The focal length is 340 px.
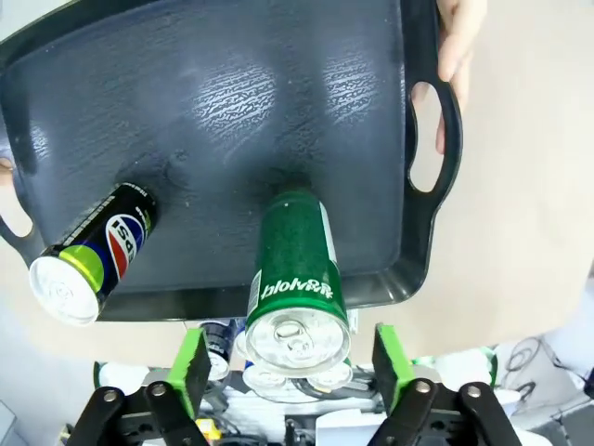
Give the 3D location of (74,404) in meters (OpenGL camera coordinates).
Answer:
(-1.909, -1.482, -2.178)

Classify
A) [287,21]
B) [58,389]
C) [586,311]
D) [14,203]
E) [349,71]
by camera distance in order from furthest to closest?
[58,389] → [586,311] → [14,203] → [349,71] → [287,21]

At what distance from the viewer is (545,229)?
1.413 ft

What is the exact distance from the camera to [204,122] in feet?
0.88

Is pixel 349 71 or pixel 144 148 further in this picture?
pixel 144 148

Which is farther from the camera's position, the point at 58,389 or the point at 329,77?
the point at 58,389

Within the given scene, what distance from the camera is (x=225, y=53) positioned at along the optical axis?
24.1 centimetres

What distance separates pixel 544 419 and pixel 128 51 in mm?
3671

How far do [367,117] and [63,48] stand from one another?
0.931 ft

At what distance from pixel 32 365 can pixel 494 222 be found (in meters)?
3.16

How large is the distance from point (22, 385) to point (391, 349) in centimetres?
365.4

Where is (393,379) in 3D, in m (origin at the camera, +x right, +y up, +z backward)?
(0.033, -0.051, -0.107)

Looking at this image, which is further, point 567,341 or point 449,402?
point 567,341

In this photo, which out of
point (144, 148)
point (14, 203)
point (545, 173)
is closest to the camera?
point (144, 148)

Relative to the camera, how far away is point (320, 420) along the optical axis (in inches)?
31.26

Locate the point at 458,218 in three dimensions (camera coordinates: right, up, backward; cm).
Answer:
(22.0, 1.7, -42.7)

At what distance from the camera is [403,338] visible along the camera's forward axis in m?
0.52

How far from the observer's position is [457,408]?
0.09 meters

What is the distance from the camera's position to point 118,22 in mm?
218

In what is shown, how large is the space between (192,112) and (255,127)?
5.6 centimetres

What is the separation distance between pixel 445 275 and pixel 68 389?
290.9 cm

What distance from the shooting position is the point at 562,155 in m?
0.38

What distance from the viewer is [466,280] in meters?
0.47
